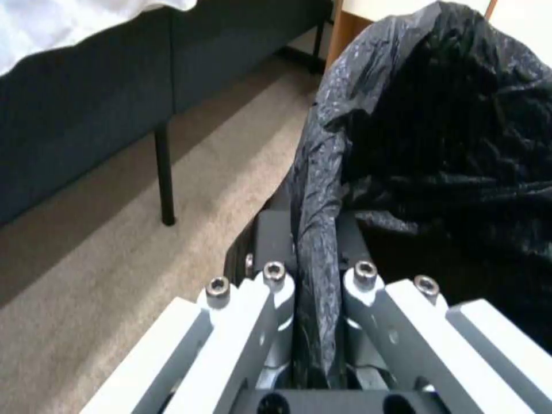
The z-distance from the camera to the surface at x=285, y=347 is 10 centimetres.
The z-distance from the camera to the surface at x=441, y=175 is 19 centimetres.
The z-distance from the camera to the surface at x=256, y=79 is 115 centimetres.
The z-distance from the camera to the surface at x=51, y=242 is 51 centimetres.
